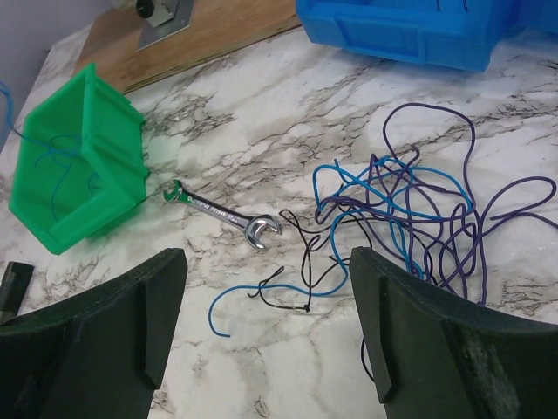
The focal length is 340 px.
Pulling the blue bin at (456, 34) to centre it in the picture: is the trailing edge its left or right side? right
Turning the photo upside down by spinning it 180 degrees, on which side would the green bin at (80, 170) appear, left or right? right
